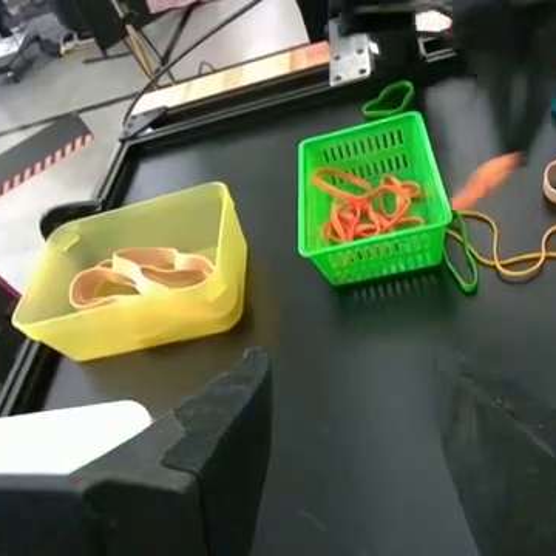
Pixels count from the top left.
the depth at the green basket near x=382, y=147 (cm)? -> 47.0
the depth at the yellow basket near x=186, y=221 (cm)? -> 46.8
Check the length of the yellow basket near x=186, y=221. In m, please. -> 0.202
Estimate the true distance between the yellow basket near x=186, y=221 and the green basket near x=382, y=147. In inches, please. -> 7.7
